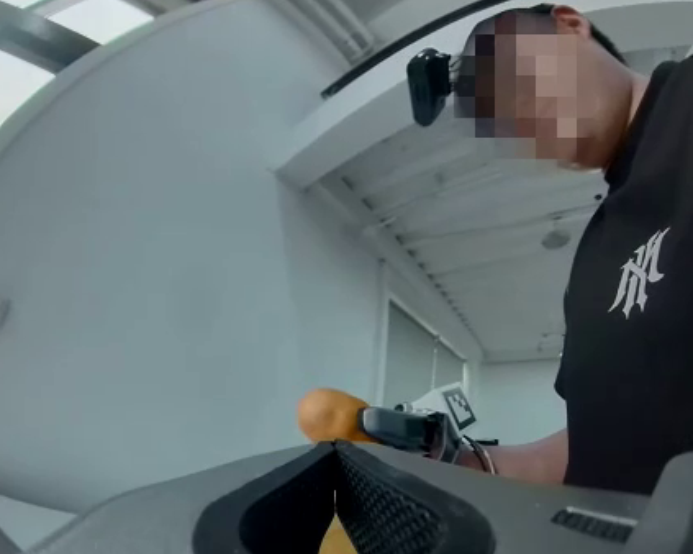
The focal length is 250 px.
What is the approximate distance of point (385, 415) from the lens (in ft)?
0.769

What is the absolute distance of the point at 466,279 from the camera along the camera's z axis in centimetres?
252.9

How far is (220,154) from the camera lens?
1093mm

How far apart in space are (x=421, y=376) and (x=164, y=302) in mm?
2555

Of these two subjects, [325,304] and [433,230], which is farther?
[433,230]

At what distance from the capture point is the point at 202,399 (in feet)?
2.491

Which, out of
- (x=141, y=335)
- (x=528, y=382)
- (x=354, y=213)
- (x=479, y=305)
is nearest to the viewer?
(x=141, y=335)

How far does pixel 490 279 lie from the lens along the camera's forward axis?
246.3 cm

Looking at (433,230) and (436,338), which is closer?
(433,230)

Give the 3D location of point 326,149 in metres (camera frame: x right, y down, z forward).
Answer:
(-0.095, -0.681, 1.277)

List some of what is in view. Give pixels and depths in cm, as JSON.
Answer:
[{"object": "food", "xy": [326, 412], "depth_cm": 23.6}]

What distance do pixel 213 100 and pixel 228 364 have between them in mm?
1371

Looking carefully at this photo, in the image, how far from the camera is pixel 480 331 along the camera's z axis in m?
3.502

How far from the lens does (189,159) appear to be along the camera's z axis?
3.134 ft

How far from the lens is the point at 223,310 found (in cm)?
93.2

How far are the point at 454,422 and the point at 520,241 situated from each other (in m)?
2.223

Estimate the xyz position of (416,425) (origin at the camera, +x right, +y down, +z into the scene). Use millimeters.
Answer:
(85, 169, 251)

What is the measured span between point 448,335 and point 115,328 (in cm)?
344.0
